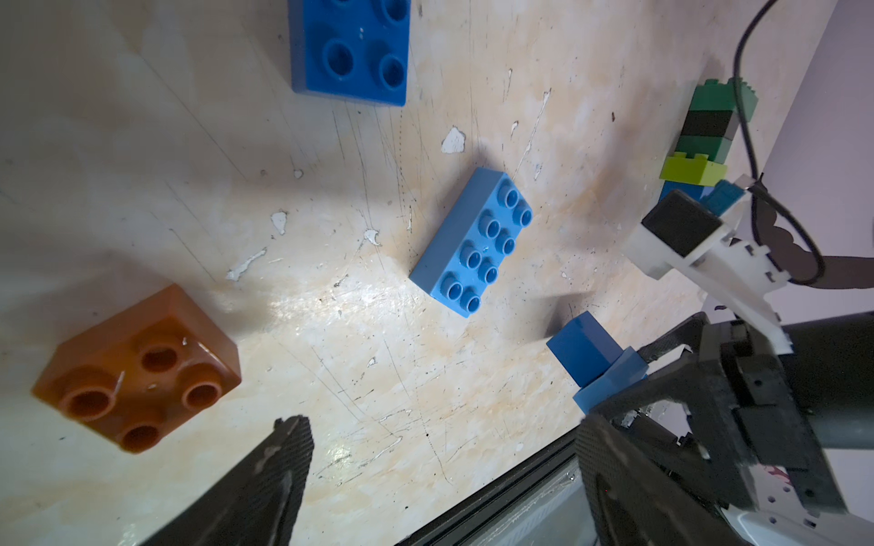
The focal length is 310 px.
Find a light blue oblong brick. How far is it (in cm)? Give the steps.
Location: (473, 241)
Edge pixels: (438, 301), (513, 182)
Apparent size = sqrt((513 - 438)^2 + (301 - 182)^2) = 141 px
True size ≈ 6.1 cm
Distance from the camera = focal length * true size / apparent size = 310 * 6.1 / 141 = 13.4 cm
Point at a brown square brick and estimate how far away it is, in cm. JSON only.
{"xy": [137, 374], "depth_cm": 8.3}
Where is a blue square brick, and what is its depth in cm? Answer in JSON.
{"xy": [352, 47], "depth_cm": 8.3}
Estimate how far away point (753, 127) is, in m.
0.412
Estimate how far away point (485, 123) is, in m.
0.148
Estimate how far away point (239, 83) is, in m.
0.090
